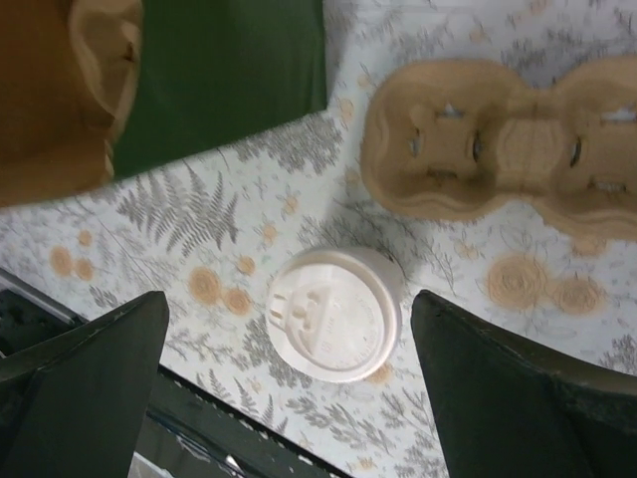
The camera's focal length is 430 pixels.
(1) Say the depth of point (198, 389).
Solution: roughly 0.470 m
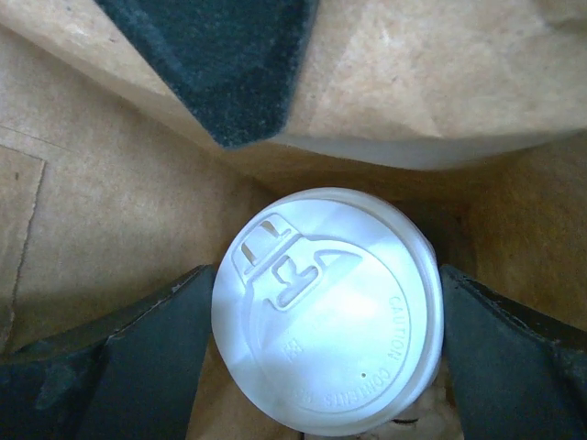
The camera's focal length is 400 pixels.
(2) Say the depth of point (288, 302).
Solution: roughly 0.138 m
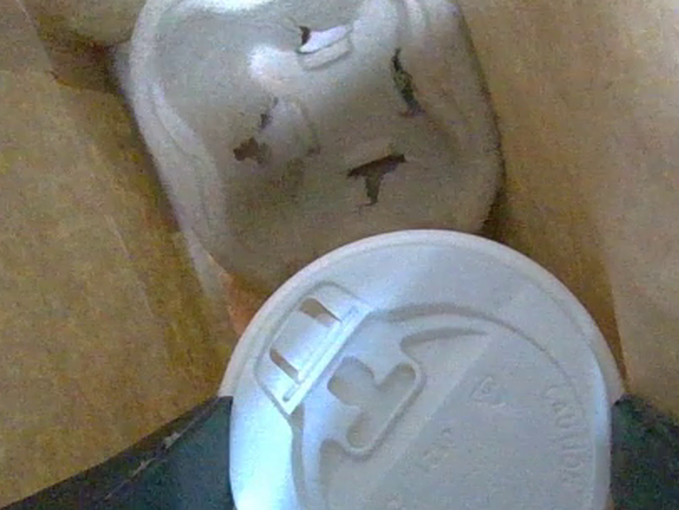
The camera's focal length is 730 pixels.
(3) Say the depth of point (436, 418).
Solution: roughly 0.130 m
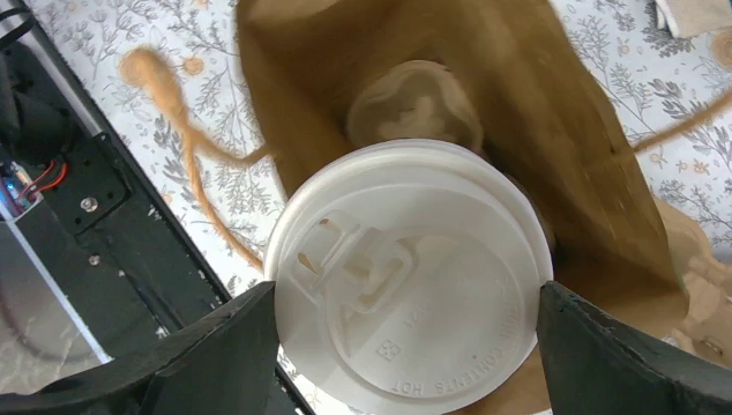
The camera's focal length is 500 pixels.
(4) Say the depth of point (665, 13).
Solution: roughly 0.434 m
